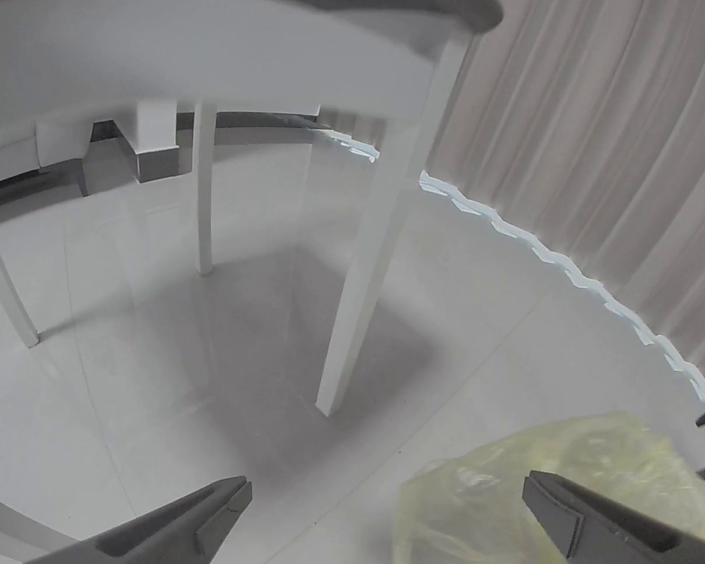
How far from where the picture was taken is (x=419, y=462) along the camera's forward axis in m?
0.353

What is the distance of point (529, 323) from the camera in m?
0.697

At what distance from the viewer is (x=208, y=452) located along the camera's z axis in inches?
12.12

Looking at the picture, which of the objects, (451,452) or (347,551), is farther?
(451,452)

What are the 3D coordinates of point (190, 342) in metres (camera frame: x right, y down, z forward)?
(-0.251, 0.086, 0.432)

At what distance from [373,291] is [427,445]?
255 mm

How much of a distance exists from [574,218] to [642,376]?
2.263 feet

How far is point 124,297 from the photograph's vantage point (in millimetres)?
471

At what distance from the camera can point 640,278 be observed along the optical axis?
0.891 metres

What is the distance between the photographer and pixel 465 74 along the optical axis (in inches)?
48.75

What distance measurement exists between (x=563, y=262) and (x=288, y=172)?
119.9 centimetres

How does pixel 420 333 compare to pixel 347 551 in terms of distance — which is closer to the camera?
pixel 347 551

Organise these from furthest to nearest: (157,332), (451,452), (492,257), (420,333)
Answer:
(492,257) > (420,333) > (157,332) > (451,452)

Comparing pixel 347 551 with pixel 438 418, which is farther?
pixel 438 418

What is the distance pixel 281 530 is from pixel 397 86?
0.397 metres

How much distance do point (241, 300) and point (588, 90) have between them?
1427mm

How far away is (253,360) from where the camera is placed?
1.421 feet

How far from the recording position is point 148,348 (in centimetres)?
40.4

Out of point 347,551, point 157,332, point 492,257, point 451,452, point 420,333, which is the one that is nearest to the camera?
point 347,551

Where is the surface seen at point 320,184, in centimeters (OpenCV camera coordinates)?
(-12.0, -36.1, 111.3)

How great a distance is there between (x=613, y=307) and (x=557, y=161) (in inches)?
25.80

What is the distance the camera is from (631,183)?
872mm

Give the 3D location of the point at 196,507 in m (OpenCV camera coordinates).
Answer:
(-0.044, 0.059, 0.063)
